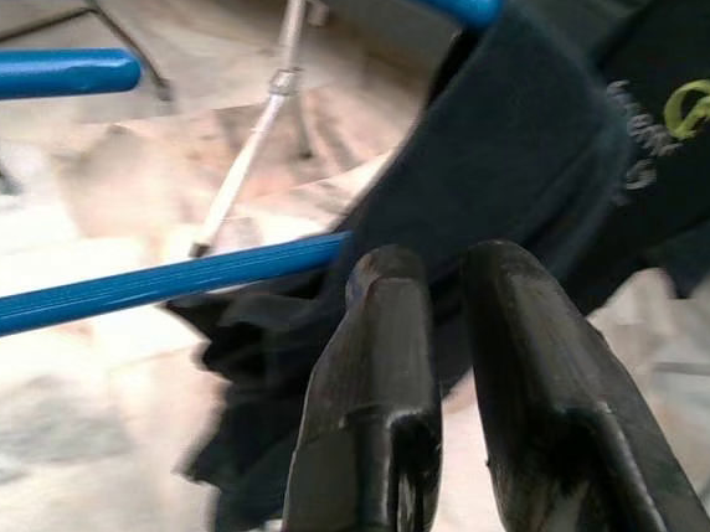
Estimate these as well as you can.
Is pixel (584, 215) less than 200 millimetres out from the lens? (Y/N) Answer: Y.
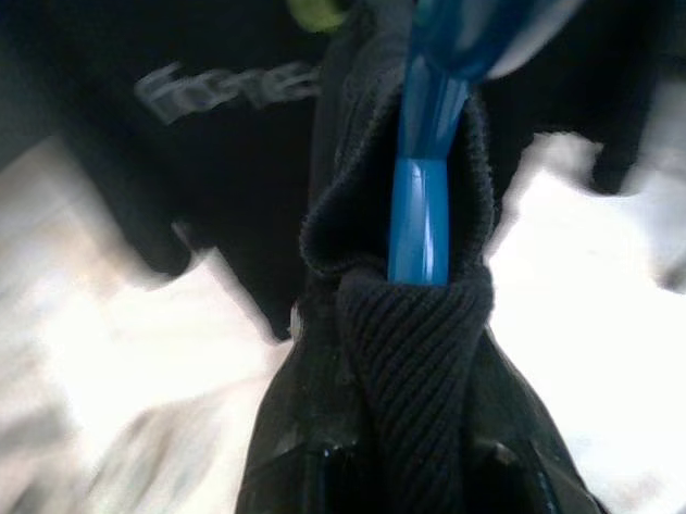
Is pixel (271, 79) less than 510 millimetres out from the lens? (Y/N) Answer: Y.
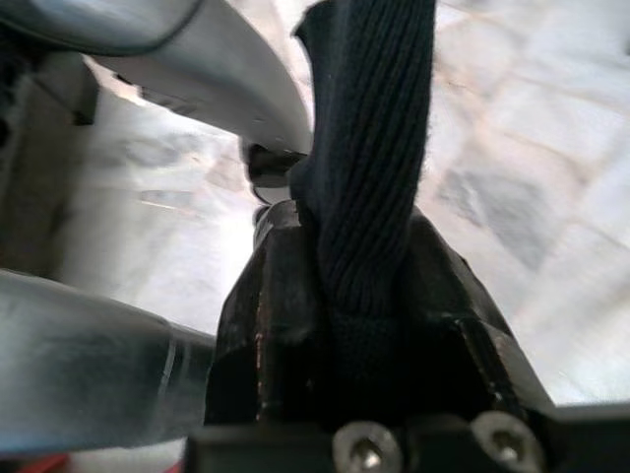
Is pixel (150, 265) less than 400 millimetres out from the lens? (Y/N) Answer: N.
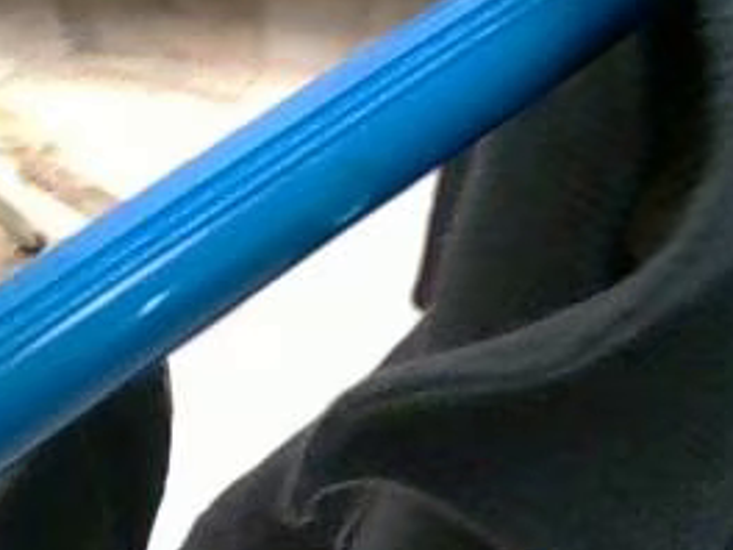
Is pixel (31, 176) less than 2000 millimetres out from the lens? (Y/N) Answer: Y.
